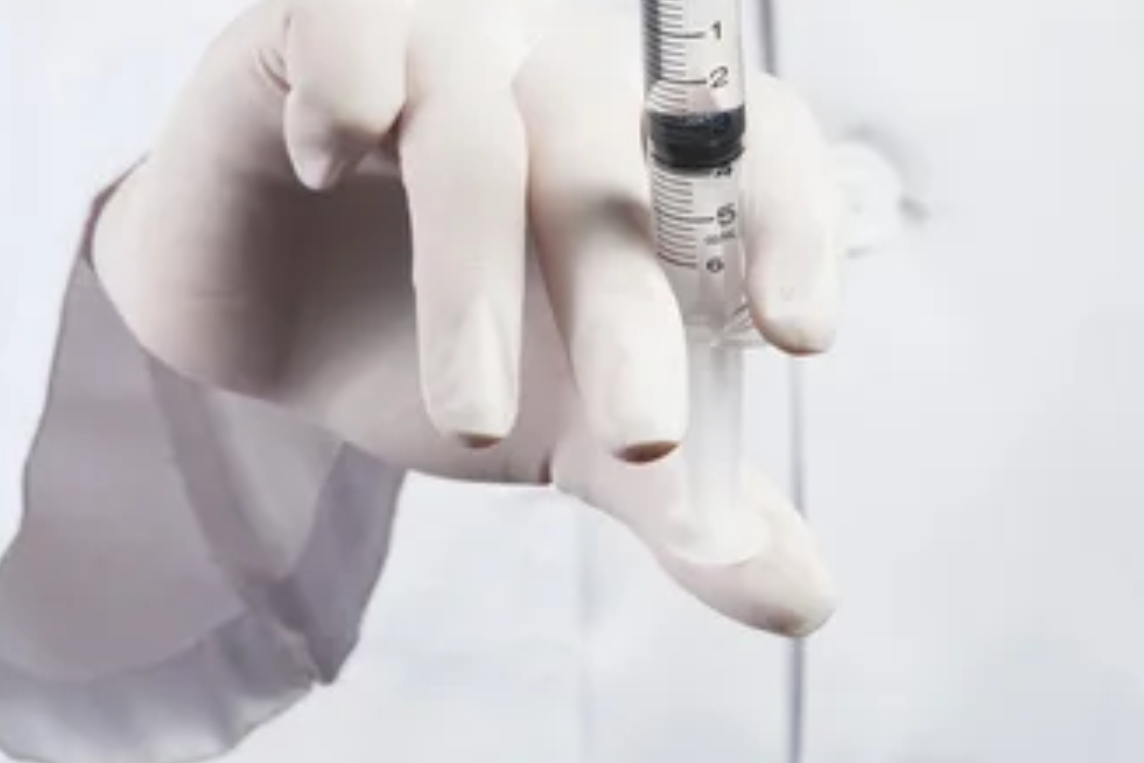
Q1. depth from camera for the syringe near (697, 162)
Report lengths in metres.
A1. 0.486

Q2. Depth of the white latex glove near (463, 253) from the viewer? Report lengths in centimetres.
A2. 47.6

